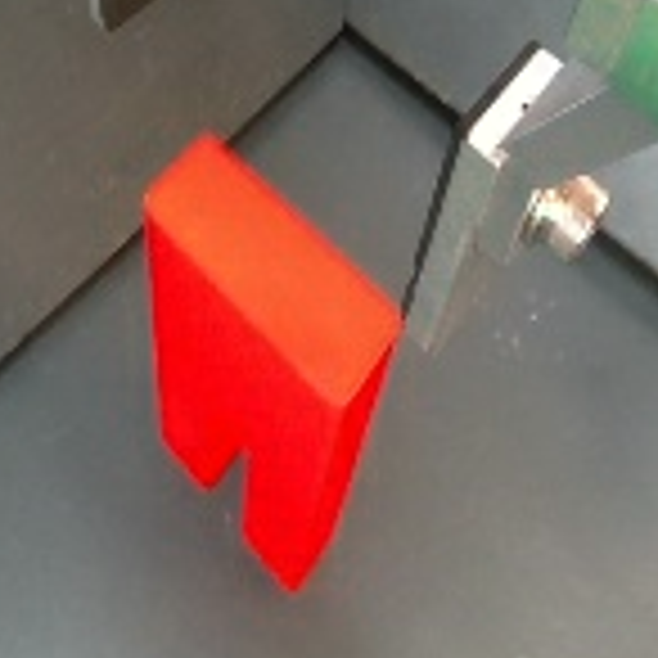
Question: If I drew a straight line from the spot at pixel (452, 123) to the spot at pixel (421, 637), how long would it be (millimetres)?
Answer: I'd say 180 millimetres.

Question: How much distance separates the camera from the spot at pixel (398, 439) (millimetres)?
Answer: 268 millimetres.

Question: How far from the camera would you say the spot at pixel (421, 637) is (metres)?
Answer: It's roughly 0.241 metres from the lens.

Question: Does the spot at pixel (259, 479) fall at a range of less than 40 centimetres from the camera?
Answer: Yes

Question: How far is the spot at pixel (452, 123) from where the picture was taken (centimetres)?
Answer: That's 33.9 centimetres.

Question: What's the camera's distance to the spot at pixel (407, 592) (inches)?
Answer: 9.7 inches from the camera.

